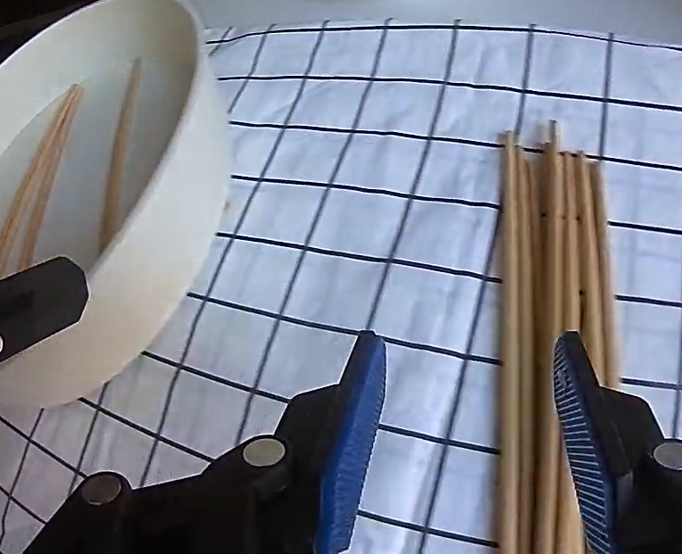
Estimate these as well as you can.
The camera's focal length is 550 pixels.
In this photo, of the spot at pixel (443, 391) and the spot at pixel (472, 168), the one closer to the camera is the spot at pixel (443, 391).
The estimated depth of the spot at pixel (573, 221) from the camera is 237 millimetres.
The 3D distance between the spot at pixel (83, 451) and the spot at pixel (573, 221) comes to 287 millimetres.
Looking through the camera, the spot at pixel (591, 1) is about 320 millimetres away.
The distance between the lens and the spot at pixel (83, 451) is 274 millimetres.
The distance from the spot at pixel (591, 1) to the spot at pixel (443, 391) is 290 millimetres.
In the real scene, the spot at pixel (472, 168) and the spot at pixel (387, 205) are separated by 49 millimetres, point to point.
